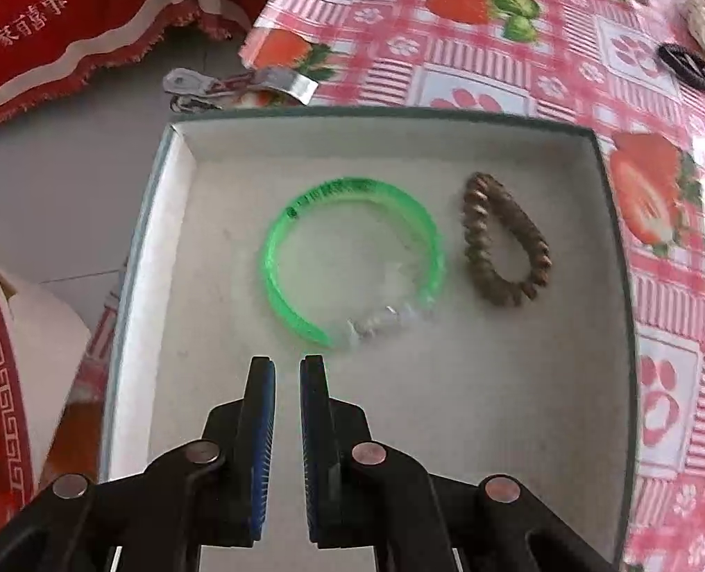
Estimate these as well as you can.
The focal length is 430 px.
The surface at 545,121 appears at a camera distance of 17.8 centimeters.
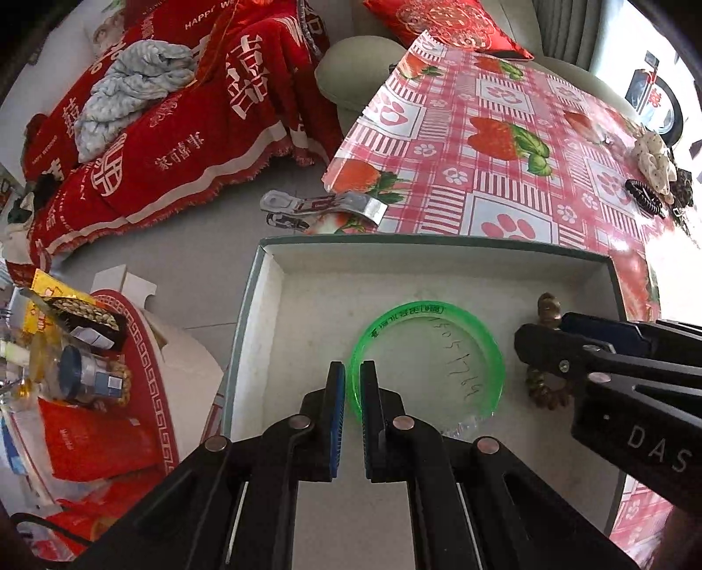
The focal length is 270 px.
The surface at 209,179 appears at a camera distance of 79.3 centimeters.
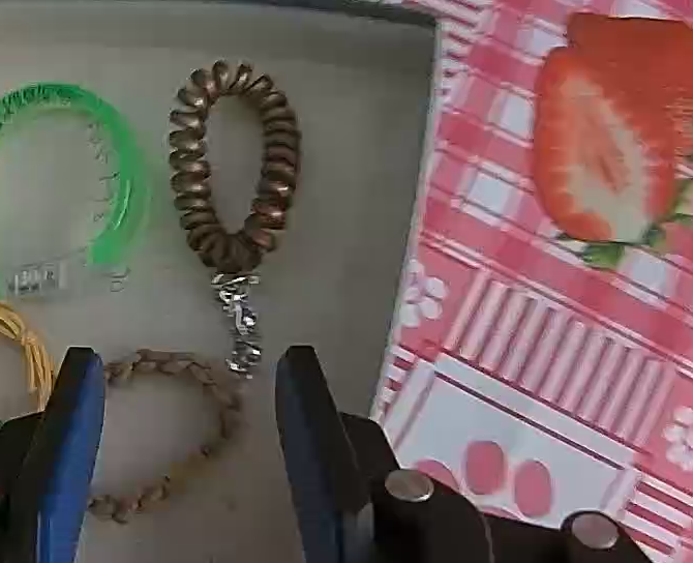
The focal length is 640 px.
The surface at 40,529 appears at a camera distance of 7.0 centimeters.
